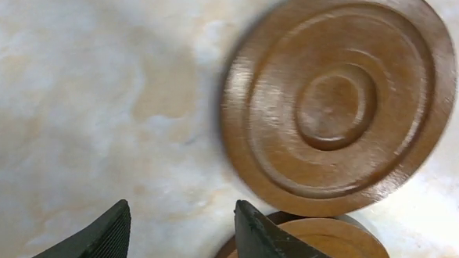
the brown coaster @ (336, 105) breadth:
111 mm
